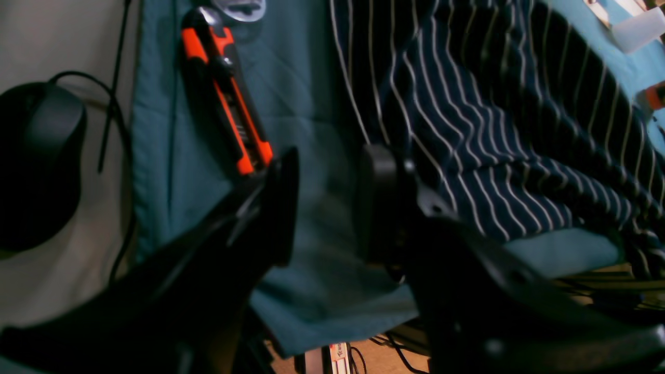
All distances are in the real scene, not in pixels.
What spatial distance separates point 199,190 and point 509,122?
0.390 metres

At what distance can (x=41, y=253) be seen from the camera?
0.574 feet

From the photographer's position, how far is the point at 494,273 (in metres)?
0.061

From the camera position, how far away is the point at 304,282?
23.5cm

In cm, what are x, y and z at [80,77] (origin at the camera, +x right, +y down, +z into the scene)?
(-19.0, -8.3, 20.5)

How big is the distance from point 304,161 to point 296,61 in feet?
0.347

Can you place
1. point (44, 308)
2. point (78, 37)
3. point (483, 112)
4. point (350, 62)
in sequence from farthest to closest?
point (483, 112)
point (350, 62)
point (78, 37)
point (44, 308)

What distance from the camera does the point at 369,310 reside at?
251 millimetres

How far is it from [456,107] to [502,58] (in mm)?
117

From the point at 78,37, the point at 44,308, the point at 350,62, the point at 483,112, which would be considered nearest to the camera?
the point at 44,308

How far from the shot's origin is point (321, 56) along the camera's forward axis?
11.57 inches

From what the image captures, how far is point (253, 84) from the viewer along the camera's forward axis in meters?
0.257

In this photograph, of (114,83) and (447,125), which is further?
(447,125)

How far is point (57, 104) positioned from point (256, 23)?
17.5cm

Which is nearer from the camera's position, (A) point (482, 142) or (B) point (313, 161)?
(B) point (313, 161)

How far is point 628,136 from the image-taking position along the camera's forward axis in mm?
400

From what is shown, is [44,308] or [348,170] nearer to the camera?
[44,308]

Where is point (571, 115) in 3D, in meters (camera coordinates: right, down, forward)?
(0.338, -0.109, 0.404)

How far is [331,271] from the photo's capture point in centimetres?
24.6

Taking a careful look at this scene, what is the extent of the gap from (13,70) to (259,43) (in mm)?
179

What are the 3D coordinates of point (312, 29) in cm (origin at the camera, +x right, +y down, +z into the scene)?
(-2.7, -17.0, 29.8)

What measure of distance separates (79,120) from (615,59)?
2.827 ft

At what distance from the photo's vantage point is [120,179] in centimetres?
20.0
